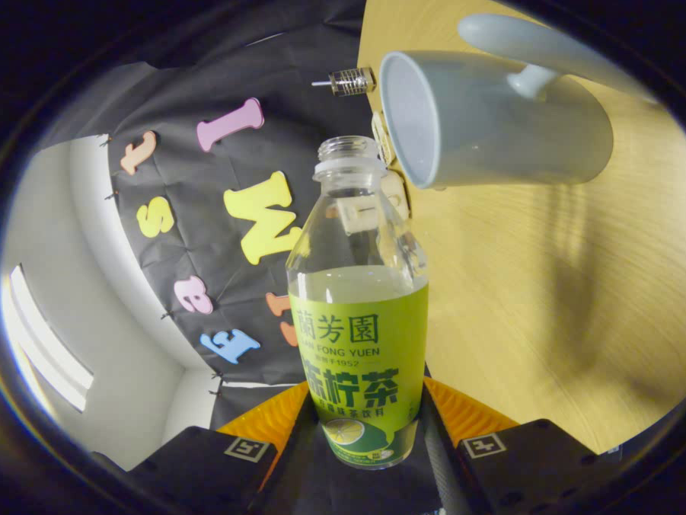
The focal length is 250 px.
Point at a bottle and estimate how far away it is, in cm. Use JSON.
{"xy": [357, 260], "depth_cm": 8.5}
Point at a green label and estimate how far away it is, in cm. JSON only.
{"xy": [360, 337], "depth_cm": 8.5}
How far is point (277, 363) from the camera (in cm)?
126.8
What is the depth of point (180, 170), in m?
0.671
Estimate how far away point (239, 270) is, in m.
0.944
